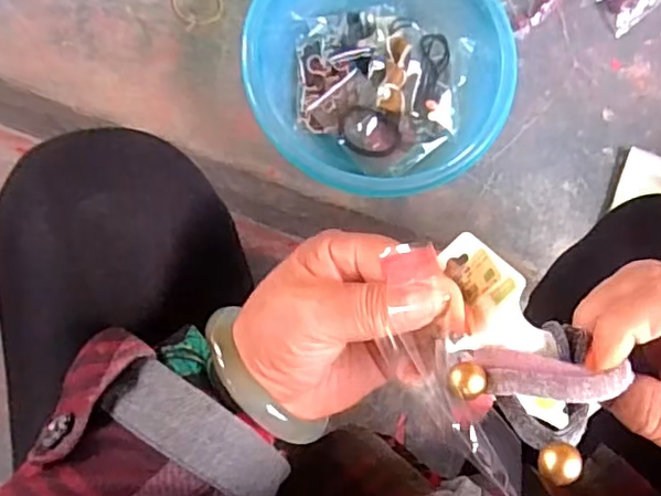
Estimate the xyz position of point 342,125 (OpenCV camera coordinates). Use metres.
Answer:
(0.014, -0.107, 0.624)

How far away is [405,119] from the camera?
0.616 m

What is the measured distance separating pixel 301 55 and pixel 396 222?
0.172 metres

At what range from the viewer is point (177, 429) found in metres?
0.274

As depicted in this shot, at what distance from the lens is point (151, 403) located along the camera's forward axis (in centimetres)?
27.8

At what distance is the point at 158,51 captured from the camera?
2.164ft

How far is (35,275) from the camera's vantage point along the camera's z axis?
1.098ft

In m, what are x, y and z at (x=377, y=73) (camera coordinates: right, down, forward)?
(0.046, -0.152, 0.624)

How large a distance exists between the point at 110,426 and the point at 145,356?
33 millimetres

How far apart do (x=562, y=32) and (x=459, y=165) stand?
18.9cm

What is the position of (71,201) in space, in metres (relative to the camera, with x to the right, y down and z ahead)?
(-0.119, -0.019, 0.329)

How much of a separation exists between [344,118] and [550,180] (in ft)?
0.668

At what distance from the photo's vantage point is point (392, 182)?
1.950ft

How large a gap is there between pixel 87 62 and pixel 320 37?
213mm

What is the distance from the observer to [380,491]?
340mm

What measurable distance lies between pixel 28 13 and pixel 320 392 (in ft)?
1.717

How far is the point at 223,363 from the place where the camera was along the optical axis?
0.288 metres

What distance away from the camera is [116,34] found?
661mm
